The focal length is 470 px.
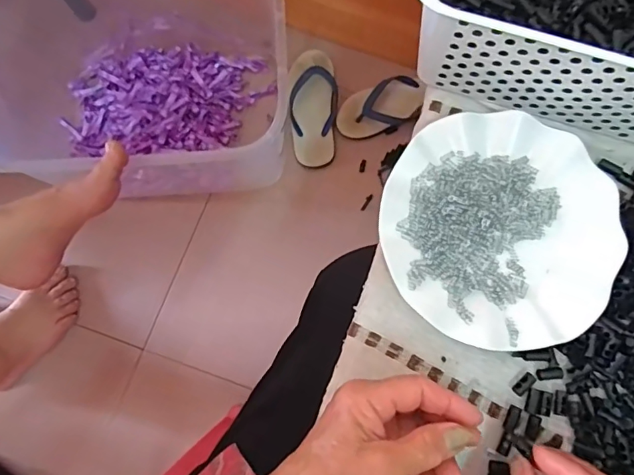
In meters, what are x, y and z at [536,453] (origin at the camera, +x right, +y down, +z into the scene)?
(0.143, 0.141, 0.297)

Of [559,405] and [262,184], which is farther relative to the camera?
[262,184]

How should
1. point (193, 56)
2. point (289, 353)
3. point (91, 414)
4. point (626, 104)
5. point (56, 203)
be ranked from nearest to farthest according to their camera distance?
point (626, 104), point (289, 353), point (56, 203), point (91, 414), point (193, 56)

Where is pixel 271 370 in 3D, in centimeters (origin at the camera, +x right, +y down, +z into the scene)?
(-4.3, 13.0, 46.7)

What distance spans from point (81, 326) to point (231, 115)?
469 mm

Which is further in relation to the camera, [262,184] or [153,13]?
[153,13]

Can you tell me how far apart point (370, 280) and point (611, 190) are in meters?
0.204

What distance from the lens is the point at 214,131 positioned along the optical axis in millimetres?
913

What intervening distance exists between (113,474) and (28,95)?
0.765m

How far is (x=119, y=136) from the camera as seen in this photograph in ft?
2.953

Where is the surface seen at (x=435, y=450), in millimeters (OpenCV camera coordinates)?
(72, 129, 283)

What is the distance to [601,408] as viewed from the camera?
1.090ft

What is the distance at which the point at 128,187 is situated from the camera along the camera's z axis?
890 mm

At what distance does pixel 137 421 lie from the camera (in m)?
0.855

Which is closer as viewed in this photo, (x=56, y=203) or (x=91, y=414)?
(x=56, y=203)

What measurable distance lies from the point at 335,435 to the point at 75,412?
725mm

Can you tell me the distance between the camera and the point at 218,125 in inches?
36.09

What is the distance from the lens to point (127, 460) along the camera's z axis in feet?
2.768

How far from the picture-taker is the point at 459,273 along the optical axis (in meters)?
0.363

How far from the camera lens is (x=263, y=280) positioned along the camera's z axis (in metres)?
0.921

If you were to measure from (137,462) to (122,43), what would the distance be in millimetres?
777

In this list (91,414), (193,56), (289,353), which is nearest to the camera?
(289,353)
